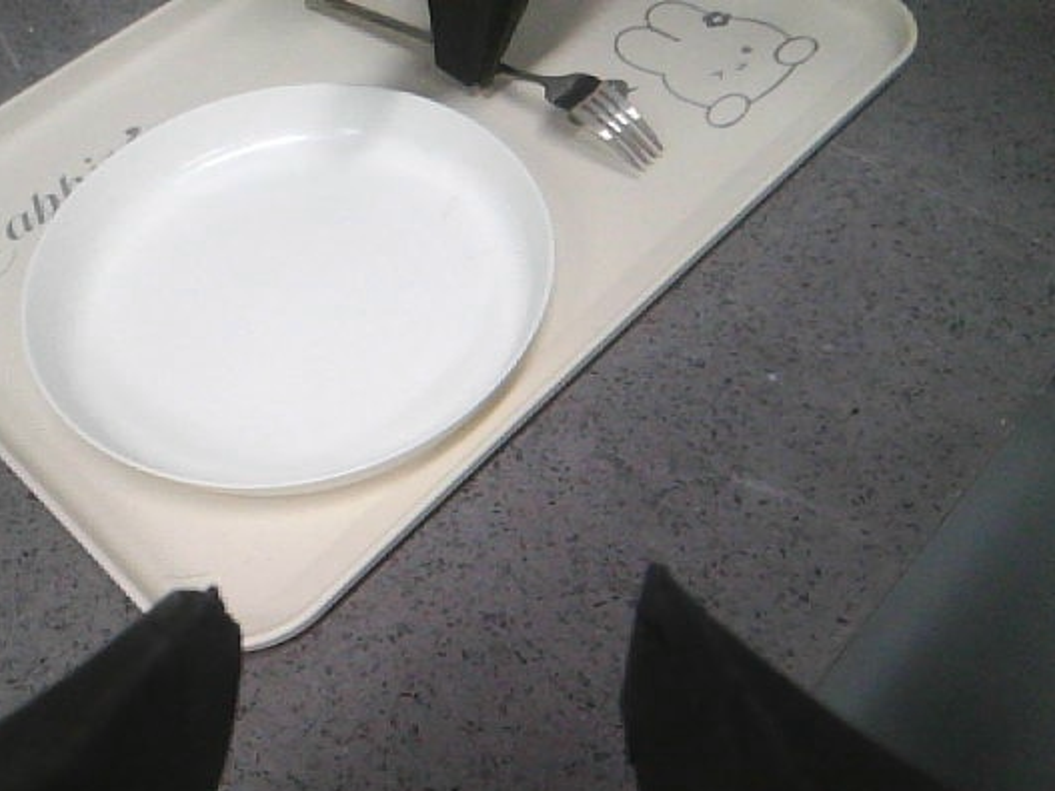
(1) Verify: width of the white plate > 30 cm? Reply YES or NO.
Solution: NO
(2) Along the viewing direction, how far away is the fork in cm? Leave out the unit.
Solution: 38.6
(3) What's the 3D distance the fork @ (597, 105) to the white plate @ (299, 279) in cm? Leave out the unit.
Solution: 13.7
